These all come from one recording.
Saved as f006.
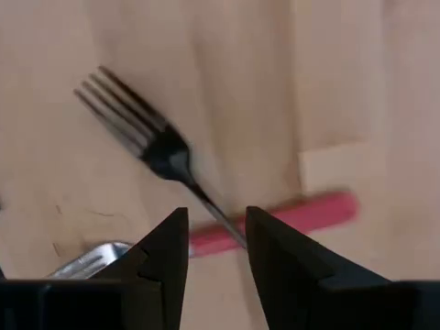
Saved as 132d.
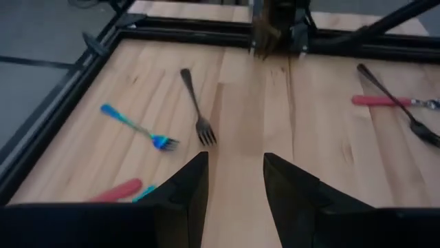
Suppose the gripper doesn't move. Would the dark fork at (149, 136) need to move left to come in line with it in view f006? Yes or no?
no
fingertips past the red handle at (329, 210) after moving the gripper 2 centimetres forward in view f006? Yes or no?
no
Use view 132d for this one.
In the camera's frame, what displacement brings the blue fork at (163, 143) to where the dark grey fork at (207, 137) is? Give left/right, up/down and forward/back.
6.7 centimetres right, 0.9 centimetres up, 1.0 centimetres forward
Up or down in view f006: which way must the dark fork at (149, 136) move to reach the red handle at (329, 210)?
down
